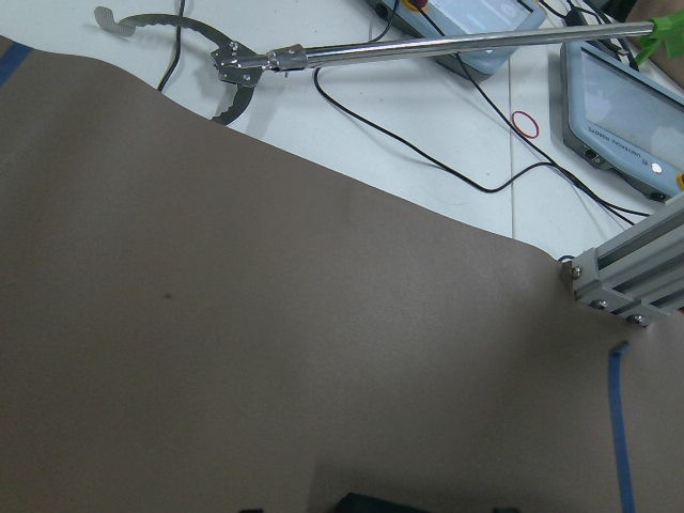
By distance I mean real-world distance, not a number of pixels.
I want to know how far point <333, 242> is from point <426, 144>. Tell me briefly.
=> ~0.275 meters
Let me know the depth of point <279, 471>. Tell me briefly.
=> Looks like 0.223 meters.
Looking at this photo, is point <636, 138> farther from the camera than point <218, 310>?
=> Yes
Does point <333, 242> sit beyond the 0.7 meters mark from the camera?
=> No
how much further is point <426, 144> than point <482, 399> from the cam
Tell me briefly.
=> Roughly 0.245 meters farther from the camera.
